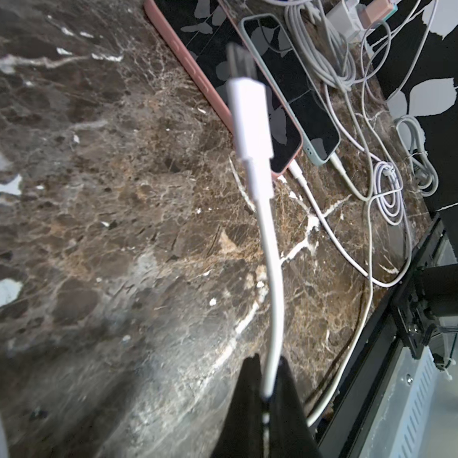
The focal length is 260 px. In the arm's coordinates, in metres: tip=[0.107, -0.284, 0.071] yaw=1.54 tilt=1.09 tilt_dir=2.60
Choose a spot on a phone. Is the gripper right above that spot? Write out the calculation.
Phone: at (194, 27)
Where the gripper would land: (188, 360)
Gap right in the picture ≈ -0.031 m (as if seen from straight overhead; perspective puts the point's pixel right of the landing spot)
Gap up in the picture ≈ 0.206 m
Picture right, in the arm's axes = (cos(yaw), sin(yaw)) = (cos(1.54), sin(1.54)) = (0.031, 1.000)
Picture up, in the arm's axes = (-sin(yaw), cos(yaw)) = (-1.000, 0.031)
Move = gap right × picture right + gap up × picture up = -0.031 × (0.031, 1.000) + 0.206 × (-1.000, 0.031) = (-0.207, -0.025) m
Goal = tip + move = (0.107, -0.284) + (-0.207, -0.025) = (-0.100, -0.309) m
Distance to move = √((-0.207)² + (-0.025)²) = 0.209 m
Lined up (within 0.02 m)? 0.209 ≥ 0.02, so no
